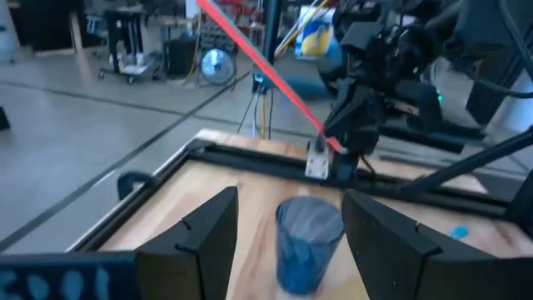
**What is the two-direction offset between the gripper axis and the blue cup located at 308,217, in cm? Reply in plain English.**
In the end effector's frame, pointing the fingers straight at the blue cup located at 308,217 calls for a shift of 4.5 centimetres to the right and 16.1 centimetres down.

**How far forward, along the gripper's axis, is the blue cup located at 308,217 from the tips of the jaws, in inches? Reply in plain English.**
The approach-axis offset between the TCP and the blue cup located at 308,217 is 9.1 inches.

